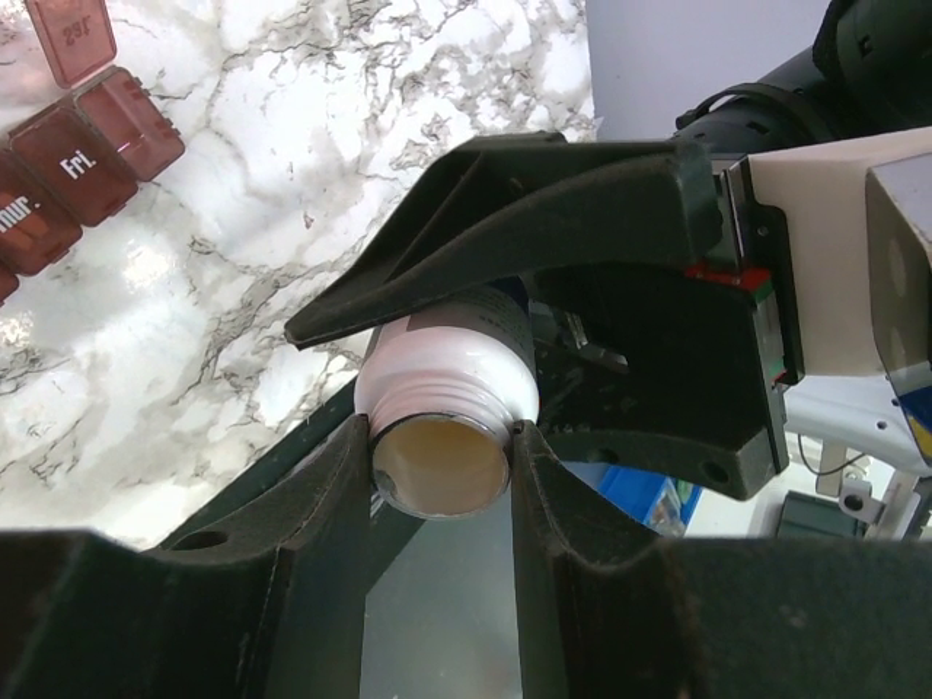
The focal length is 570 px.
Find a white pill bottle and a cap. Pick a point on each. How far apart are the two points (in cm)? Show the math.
White pill bottle: pixel (444, 385), depth: about 13.6 cm
Cap: pixel (73, 28), depth: about 19.6 cm
Difference across the image: about 17.8 cm
Depth difference = 19.6 - 13.6 = 6.0 cm
Distance = sqrt(difference across the image^2 + depth difference^2) = sqrt(17.8^2 + 6.0^2) = 18.8 cm
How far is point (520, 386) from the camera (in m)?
0.147
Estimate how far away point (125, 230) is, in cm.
25.3
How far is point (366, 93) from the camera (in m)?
0.355
